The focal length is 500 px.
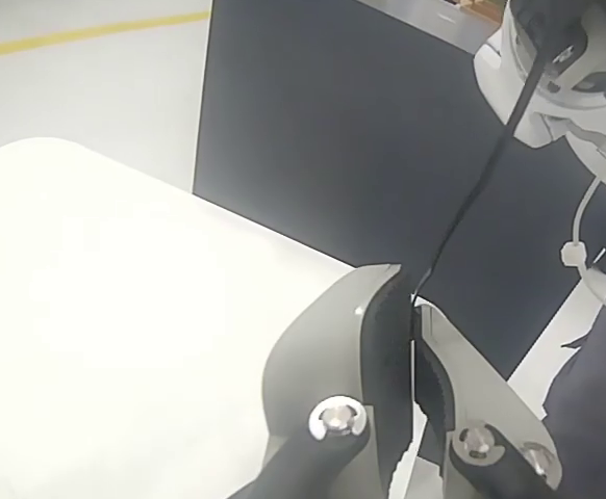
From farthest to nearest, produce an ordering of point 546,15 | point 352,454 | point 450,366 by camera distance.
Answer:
point 546,15, point 450,366, point 352,454

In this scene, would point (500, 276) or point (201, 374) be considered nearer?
point (201, 374)

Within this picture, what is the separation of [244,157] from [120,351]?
1.753 ft

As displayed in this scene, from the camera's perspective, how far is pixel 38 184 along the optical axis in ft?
2.13

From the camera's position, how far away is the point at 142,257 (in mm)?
586

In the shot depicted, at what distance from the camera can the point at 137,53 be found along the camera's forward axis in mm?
2838

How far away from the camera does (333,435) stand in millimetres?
80

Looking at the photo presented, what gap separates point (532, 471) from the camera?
0.250 feet

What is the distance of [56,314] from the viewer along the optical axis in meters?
0.50

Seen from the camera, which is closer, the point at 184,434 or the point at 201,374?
the point at 184,434

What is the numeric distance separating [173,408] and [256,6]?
628 millimetres

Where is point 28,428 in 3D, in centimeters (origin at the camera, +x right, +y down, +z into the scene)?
(-20.6, 13.5, 40.3)

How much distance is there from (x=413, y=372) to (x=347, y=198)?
0.80 meters

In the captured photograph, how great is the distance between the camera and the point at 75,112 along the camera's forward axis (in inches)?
87.03

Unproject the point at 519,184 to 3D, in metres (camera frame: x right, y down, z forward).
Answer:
(0.338, -0.107, 0.758)

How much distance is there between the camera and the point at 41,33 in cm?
269.4

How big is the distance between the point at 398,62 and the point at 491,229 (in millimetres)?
299
